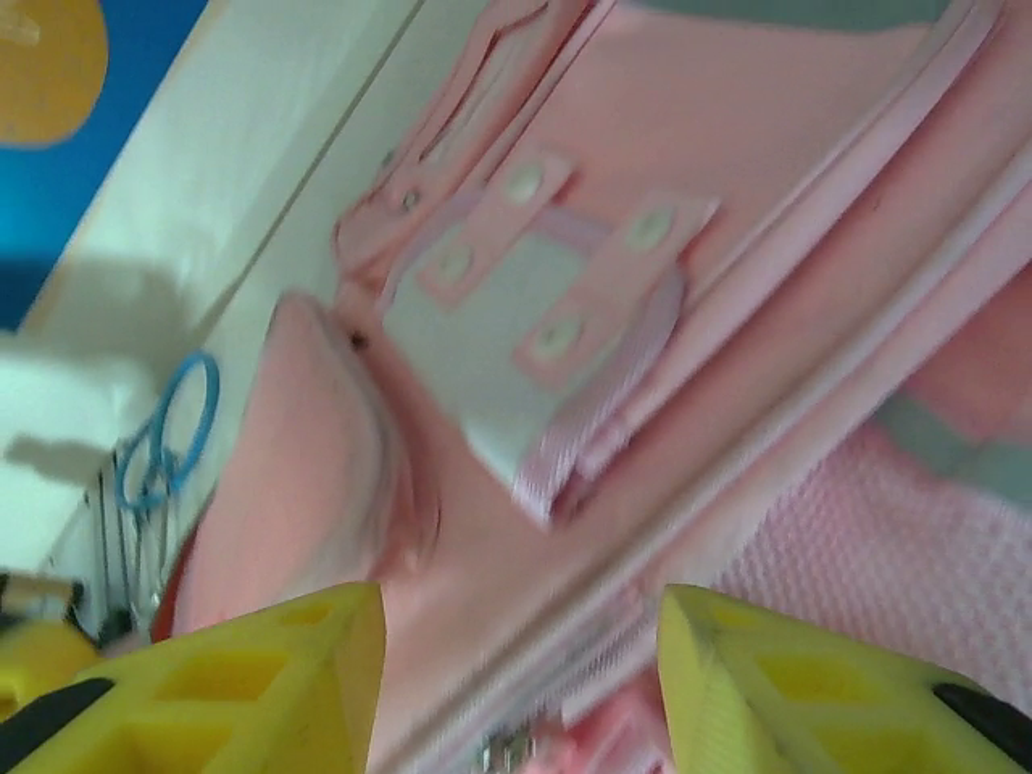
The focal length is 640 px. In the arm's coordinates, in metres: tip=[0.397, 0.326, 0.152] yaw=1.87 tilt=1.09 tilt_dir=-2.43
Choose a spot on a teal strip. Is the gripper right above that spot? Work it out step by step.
Teal strip: at (994, 466)
Going straight down, the gripper lands at: (646, 637)
Offset right in the picture: about 0.062 m
Offset up in the picture: about 0.026 m
Picture right, in the arm's axes = (cos(yaw), sin(yaw)) = (cos(1.87), sin(1.87)) = (-0.295, 0.956)
Picture up, in the arm's axes = (-sin(yaw), cos(yaw)) = (-0.956, -0.295)
Move = offset right * picture right + offset up * picture up = 0.062 * (-0.295, 0.956) + 0.026 * (-0.956, -0.295) = (-0.043, 0.052) m
Target = tip + move = (0.397, 0.326) + (-0.043, 0.052) = (0.354, 0.378) m
Length of the move = sqrt((-0.043)^2 + 0.052^2) = 0.067 m
Lined up (within 0.02 m)? 0.067 >= 0.02, so no
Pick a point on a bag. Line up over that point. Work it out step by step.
Bag: at (671, 234)
Going straight down, the gripper lands at: (646, 637)
Offset right in the picture: about 0.018 m
Offset up in the picture: about 0.086 m
Picture right, in the arm's axes = (cos(yaw), sin(yaw)) = (cos(1.87), sin(1.87)) = (-0.295, 0.956)
Picture up, in the arm's axes = (-sin(yaw), cos(yaw)) = (-0.956, -0.295)
Move = offset right * picture right + offset up * picture up = 0.018 * (-0.295, 0.956) + 0.086 * (-0.956, -0.295) = (-0.088, -0.008) m
Target = tip + move = (0.397, 0.326) + (-0.088, -0.008) = (0.309, 0.318) m
Length of the move = sqrt((-0.088)^2 + (-0.008)^2) = 0.088 m
Lined up before the move (within 0.02 m)? 0.088 >= 0.02, so no
